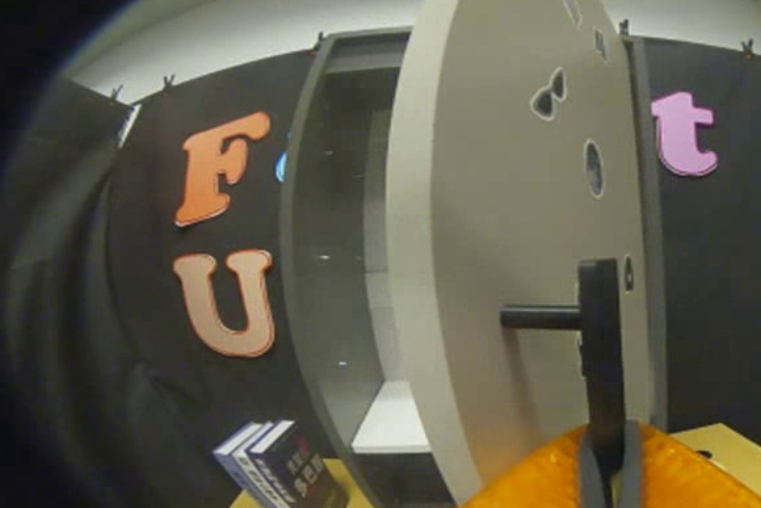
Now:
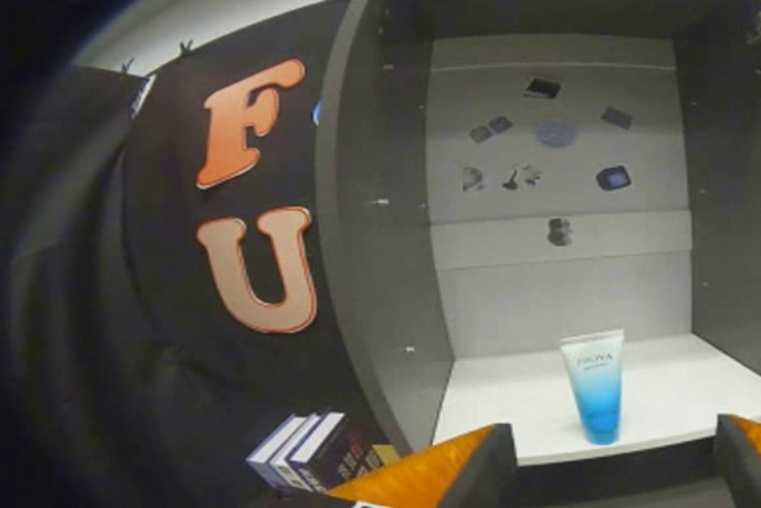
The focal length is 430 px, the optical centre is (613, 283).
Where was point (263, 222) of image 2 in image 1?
[231, 260]
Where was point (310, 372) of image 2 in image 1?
[265, 392]
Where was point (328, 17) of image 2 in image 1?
[293, 76]
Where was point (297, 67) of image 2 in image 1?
[264, 121]
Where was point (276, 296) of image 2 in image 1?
[240, 324]
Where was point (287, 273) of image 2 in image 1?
[251, 306]
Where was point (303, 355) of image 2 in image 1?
[260, 377]
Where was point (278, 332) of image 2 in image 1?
[240, 356]
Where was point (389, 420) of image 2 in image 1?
[323, 408]
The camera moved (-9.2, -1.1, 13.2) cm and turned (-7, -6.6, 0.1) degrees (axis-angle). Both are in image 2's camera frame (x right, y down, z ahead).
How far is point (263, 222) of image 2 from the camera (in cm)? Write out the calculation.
Match in image 1: (231, 260)
Lens distortion: too large to triangulate
Estimated depth ≈ 60.8 cm
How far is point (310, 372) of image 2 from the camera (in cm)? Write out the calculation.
Match in image 1: (265, 392)
Lens distortion: too large to triangulate
Estimated depth ≈ 69.0 cm
